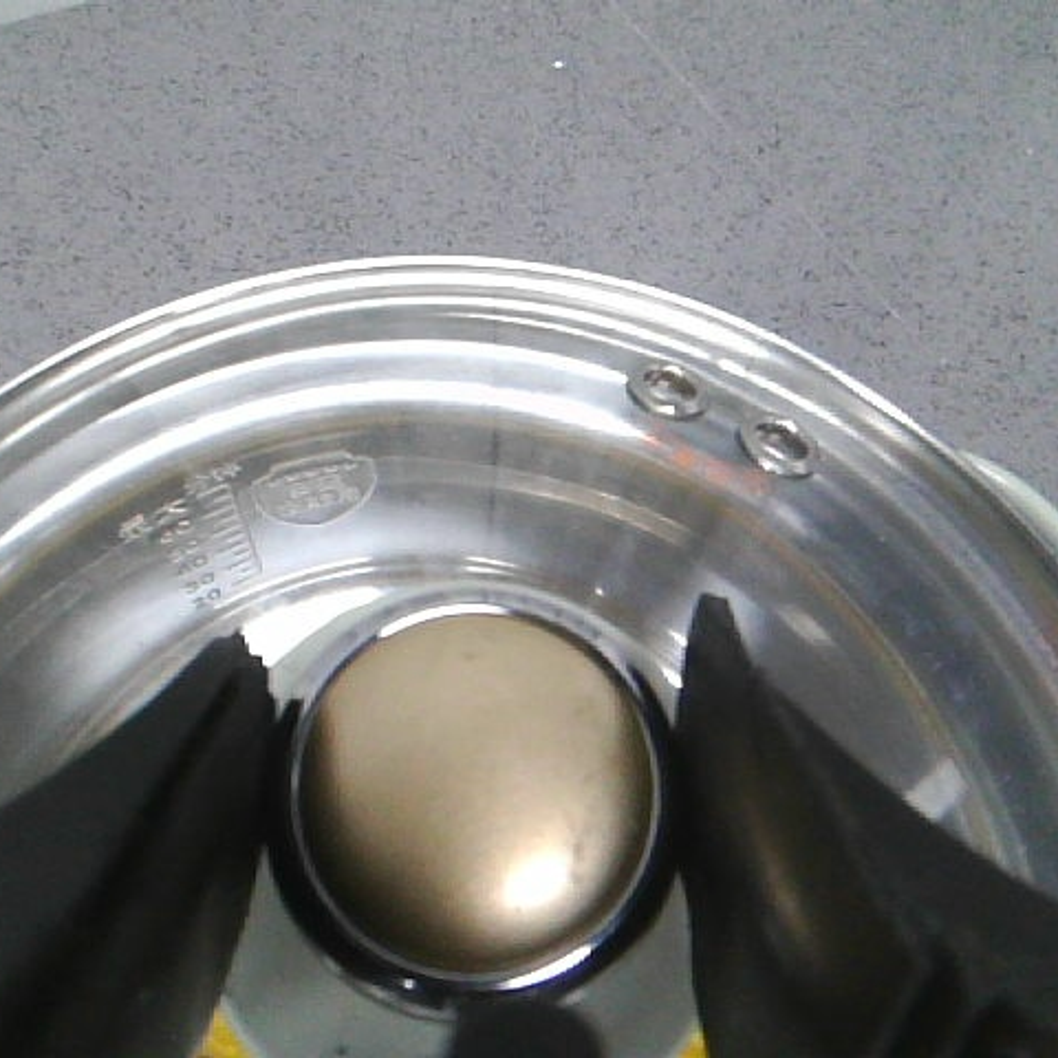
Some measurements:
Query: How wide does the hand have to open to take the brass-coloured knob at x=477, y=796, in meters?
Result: 0.035 m
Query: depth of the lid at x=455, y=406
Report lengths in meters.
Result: 0.162 m
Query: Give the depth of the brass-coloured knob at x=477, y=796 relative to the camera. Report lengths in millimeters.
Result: 105 mm
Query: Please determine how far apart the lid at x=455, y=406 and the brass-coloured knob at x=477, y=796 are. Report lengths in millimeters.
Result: 71 mm
